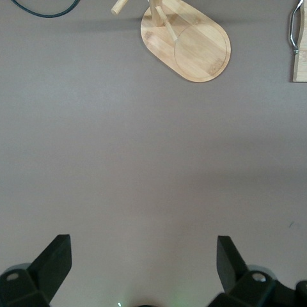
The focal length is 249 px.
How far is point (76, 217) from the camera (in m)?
0.657
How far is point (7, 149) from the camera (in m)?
0.629
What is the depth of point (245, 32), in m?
0.565
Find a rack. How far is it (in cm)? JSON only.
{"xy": [186, 45], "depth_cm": 56.5}
